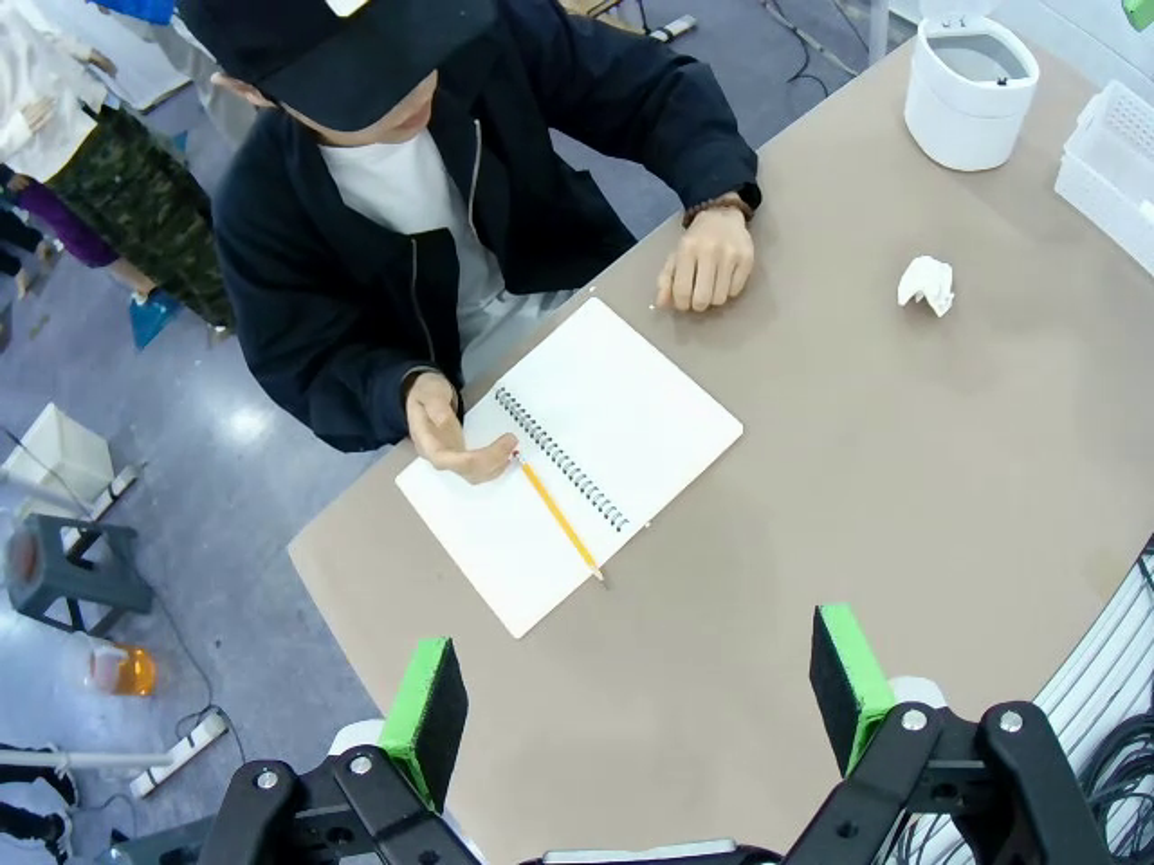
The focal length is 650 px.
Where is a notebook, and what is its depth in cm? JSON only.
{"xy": [577, 460], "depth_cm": 60.6}
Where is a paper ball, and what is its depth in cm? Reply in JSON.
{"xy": [929, 282], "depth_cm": 55.4}
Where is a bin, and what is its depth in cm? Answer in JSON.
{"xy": [972, 92], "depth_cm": 50.1}
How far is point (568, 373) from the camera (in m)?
0.636
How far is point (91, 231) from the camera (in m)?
1.496
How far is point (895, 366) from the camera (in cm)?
56.4
